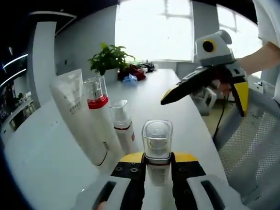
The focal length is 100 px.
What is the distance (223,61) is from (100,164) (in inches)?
11.88

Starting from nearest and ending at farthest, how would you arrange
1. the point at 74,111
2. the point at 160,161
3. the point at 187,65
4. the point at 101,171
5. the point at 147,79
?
the point at 160,161 → the point at 74,111 → the point at 101,171 → the point at 147,79 → the point at 187,65

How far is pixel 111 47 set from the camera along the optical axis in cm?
81.7

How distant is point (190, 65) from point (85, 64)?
96.27 inches

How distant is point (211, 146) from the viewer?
7.46 inches

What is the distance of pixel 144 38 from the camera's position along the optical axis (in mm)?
1879

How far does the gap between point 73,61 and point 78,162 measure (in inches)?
119.81

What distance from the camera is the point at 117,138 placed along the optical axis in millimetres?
206

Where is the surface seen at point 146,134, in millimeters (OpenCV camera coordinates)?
(6, 27, 89)

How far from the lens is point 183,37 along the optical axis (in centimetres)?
168.5

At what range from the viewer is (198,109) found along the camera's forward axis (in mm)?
1022

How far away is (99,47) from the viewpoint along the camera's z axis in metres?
2.060

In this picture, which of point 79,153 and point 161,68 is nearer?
point 79,153

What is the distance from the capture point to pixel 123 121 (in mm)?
164

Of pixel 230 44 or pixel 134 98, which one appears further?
pixel 134 98

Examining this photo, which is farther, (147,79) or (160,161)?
(147,79)

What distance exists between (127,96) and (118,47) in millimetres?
567

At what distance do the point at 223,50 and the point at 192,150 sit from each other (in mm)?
225

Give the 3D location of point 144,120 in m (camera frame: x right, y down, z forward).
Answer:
(0.015, 0.050, 0.328)

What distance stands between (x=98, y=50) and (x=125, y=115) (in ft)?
8.414

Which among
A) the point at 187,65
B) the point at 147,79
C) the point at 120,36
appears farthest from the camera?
the point at 120,36

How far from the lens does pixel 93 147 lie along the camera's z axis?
143mm

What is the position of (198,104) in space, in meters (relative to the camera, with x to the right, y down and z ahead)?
(0.713, -0.008, 1.105)
